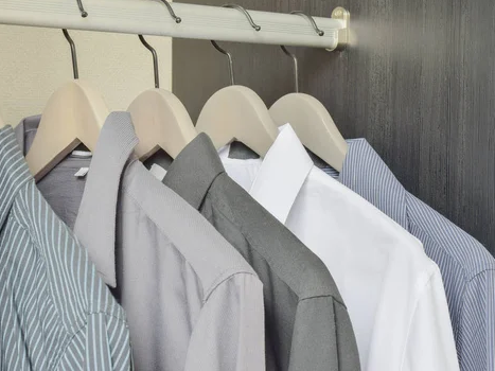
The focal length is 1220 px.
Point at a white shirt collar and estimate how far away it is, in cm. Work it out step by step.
Location: (283, 174)
Edge pixels: (275, 215), (290, 125)
Size in pixels = √((290 - 275)² + (215 - 125)²) = 91 px
Physical size ≈ 9.3 cm
Distance from the camera = focal length × physical size / size in pixels = 1220 × 9.3 / 91 = 124.7 cm
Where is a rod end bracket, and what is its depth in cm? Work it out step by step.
Location: (343, 30)
Edge pixels: (340, 51), (342, 7)
Size in pixels = √((342 - 340)² + (51 - 7)²) = 44 px
Physical size ≈ 5.2 cm
Distance from the camera = focal length × physical size / size in pixels = 1220 × 5.2 / 44 = 144.2 cm
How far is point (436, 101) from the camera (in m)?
1.335
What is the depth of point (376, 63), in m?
1.422
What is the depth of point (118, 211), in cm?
114.9
